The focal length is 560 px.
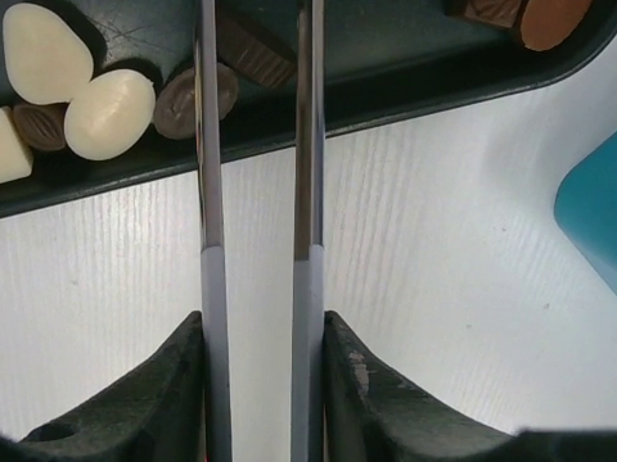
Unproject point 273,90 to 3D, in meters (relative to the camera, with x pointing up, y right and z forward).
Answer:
(0.055, -0.014, 0.221)

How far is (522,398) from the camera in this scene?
33.3 centimetres

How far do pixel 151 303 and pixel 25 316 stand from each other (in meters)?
0.06

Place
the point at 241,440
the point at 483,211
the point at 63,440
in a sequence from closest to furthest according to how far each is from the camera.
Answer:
the point at 63,440 → the point at 483,211 → the point at 241,440

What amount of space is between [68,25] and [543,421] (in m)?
0.34

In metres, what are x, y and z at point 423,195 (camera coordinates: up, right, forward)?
(0.016, 0.053, 0.264)

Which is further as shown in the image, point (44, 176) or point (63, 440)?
point (44, 176)

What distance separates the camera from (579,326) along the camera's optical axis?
0.32m

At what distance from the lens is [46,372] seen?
0.27 metres

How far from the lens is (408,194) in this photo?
10.31 inches

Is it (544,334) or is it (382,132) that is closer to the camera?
(382,132)

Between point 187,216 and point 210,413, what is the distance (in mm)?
144

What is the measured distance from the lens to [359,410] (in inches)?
3.23

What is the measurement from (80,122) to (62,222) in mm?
57

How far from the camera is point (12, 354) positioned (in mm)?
264

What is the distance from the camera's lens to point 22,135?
8.11 inches

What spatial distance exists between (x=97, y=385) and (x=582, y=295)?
263 millimetres

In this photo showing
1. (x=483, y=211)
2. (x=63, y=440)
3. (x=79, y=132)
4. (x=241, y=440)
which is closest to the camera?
(x=63, y=440)

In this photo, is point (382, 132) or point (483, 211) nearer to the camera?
point (382, 132)

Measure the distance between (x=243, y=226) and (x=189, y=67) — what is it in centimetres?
7.4

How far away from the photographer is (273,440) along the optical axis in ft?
1.03

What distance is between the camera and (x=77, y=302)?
258 mm

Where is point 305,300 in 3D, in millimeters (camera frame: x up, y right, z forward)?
(-15, -1, 121)
